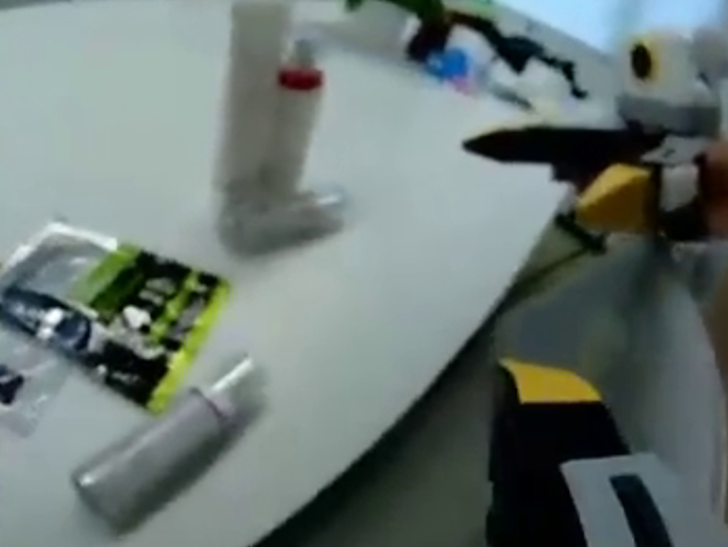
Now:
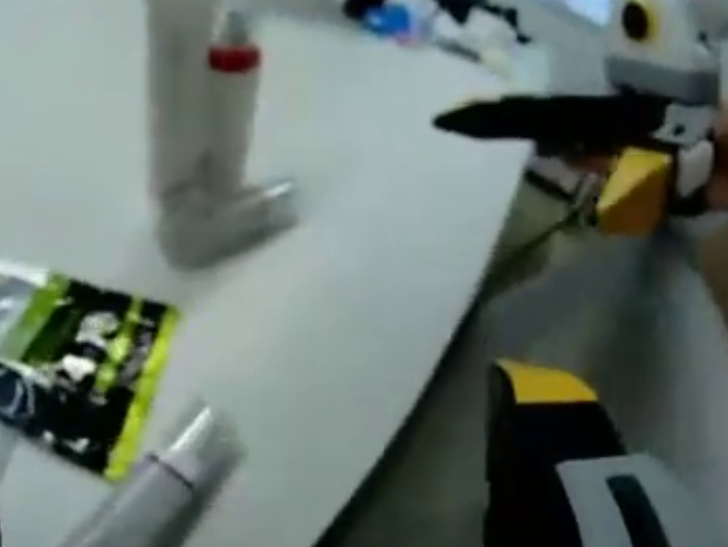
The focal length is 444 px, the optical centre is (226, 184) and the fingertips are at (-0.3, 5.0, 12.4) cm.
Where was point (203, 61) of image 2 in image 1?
[274, 79]
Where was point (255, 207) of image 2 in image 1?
[307, 210]
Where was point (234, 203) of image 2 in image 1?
[289, 204]
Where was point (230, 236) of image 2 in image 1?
[282, 231]
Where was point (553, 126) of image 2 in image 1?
[567, 155]
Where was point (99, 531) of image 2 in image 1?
[138, 444]
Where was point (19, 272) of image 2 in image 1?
[93, 238]
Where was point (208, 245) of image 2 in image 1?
[262, 236]
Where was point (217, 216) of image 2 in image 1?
[273, 212]
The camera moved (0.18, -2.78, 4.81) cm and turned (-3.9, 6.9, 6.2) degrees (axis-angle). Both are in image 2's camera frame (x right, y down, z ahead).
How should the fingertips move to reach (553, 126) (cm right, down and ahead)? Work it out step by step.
In image 1: (567, 155)
Lens distortion: too large to triangulate
Estimated depth ≈ 21.2 cm
Right of the camera ≈ 19.7 cm
Down from the camera ≈ -3.5 cm
From the fingertips = (right, down, depth) − fingertips = (19.7, -3.5, 21.2) − (-0.3, 5.0, 12.4) = (20.0, -8.5, 8.8) cm
Would the fingertips close on that exact spot? no
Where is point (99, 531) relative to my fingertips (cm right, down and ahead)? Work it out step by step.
In image 1: (138, 444)
Lens distortion: too large to triangulate
Estimated depth ≈ 13.7 cm
Right of the camera ≈ -5.3 cm
Down from the camera ≈ 14.4 cm
From the fingertips = (right, down, depth) − fingertips = (-5.3, 14.4, 13.7) − (-0.3, 5.0, 12.4) = (-5.0, 9.4, 1.3) cm
Would the fingertips close on that exact spot? no
